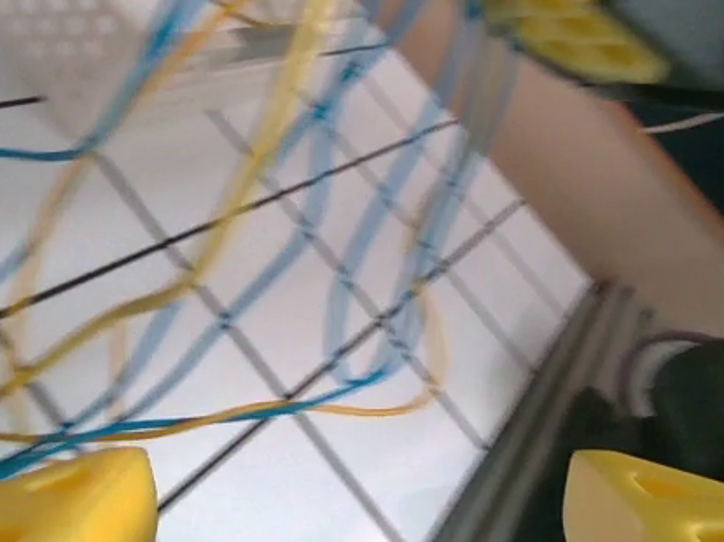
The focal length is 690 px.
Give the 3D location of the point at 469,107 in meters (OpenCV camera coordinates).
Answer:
(0.113, -0.172, 0.720)

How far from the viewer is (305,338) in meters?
0.377

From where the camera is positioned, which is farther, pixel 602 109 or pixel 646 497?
pixel 602 109

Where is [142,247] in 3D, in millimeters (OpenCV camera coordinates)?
(-108, -12, 339)

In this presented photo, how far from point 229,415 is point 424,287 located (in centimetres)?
19.9

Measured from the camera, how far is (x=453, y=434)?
41.1cm

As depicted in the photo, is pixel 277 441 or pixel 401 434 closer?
pixel 277 441

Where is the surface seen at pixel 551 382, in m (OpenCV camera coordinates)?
(0.138, 0.080, 0.511)

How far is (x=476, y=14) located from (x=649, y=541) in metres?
0.115

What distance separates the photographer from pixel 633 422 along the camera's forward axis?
16.74 inches

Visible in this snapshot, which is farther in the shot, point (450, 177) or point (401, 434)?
point (450, 177)

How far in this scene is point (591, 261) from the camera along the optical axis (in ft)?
2.358

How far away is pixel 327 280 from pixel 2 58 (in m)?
0.212

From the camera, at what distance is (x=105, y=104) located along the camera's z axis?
333mm

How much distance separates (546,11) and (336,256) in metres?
0.308

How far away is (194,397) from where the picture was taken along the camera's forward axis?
31.2 cm

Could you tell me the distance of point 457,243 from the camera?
53.6cm

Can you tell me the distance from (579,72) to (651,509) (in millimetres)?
112

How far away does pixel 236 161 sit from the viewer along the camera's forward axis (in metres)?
0.422

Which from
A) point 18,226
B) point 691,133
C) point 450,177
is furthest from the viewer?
point 691,133

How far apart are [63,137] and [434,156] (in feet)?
1.084

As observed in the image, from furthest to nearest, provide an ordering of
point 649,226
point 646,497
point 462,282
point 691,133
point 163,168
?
point 649,226 → point 691,133 → point 462,282 → point 163,168 → point 646,497

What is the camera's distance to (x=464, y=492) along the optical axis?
388 millimetres
